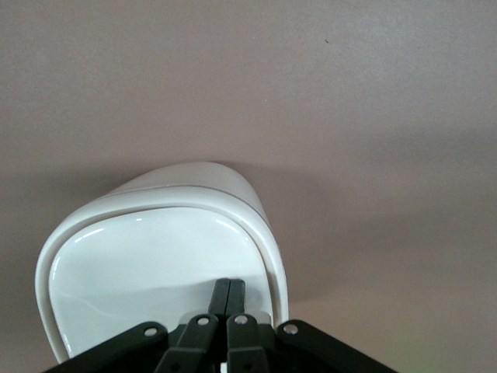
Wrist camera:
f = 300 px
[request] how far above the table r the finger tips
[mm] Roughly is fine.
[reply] 134
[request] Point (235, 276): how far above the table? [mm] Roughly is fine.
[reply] 137
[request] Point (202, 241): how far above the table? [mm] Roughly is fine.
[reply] 139
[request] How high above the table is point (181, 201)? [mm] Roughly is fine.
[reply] 134
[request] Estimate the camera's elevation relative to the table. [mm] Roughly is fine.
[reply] 271
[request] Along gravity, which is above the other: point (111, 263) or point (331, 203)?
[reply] point (111, 263)
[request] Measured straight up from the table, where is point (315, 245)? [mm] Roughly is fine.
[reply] 0
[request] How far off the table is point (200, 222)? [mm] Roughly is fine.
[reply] 139
